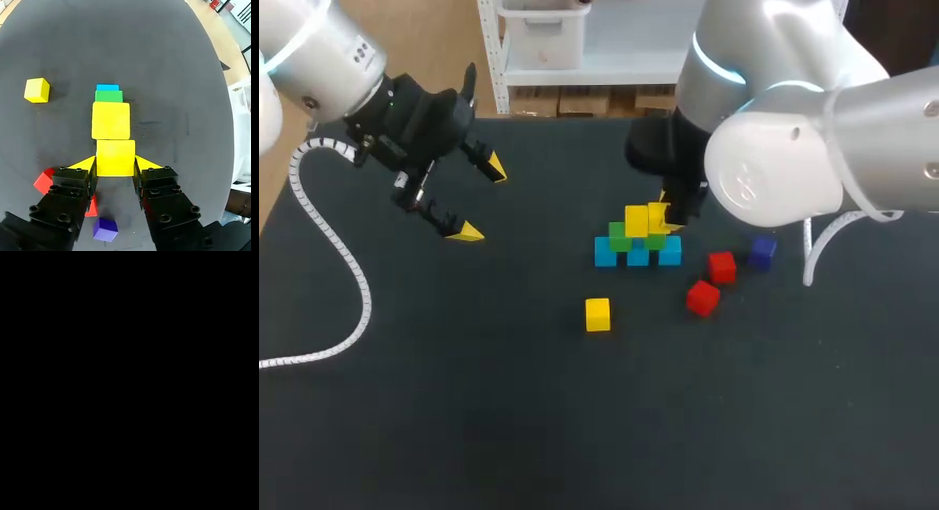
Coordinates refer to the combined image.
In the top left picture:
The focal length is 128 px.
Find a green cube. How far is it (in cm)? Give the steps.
Location: (108, 96)
Opposite edges: (94, 95), (122, 96)
Span in pixels = sqrt((122 - 94)**2 + (96 - 95)**2) = 28 px
Actual span ~ 2.9 cm
Depth = focal length * actual span / span in pixels = 128 * 2.9 / 28 = 13.3 cm
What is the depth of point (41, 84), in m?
0.154
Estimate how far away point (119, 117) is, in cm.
9.9
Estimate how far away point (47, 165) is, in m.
0.158
